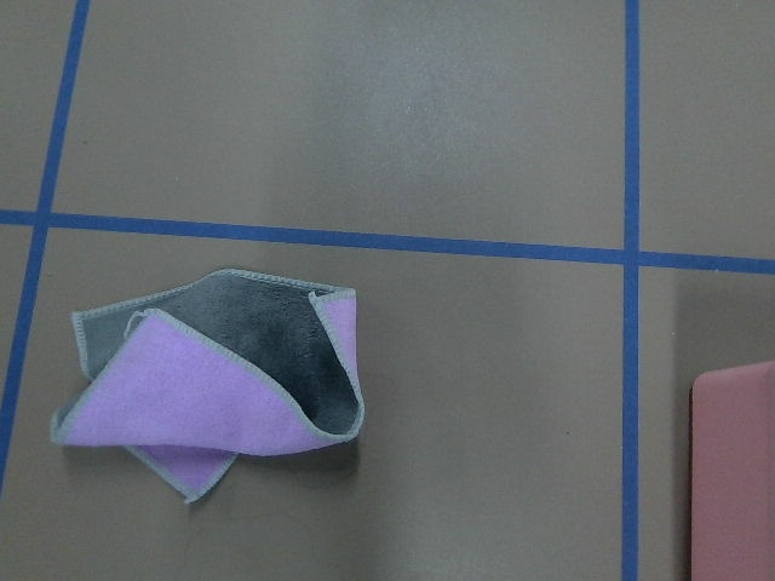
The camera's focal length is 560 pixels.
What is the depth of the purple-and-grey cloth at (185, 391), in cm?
33.4
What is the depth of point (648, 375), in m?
0.365
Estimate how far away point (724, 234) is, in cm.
37.9
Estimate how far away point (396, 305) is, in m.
0.373
